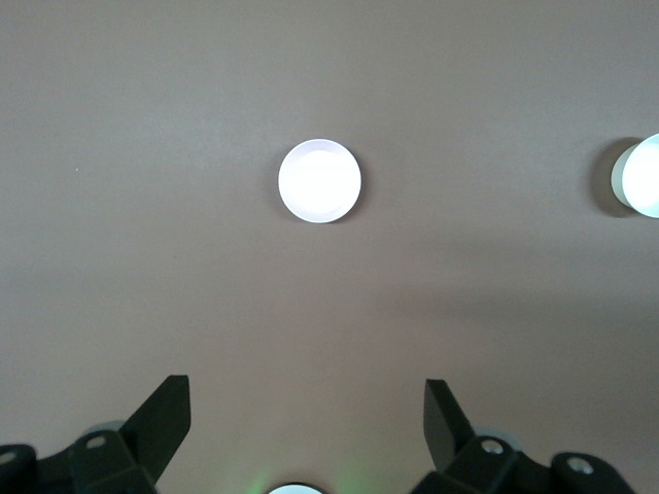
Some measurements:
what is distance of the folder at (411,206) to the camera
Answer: no folder visible
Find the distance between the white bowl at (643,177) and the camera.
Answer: around 56 cm
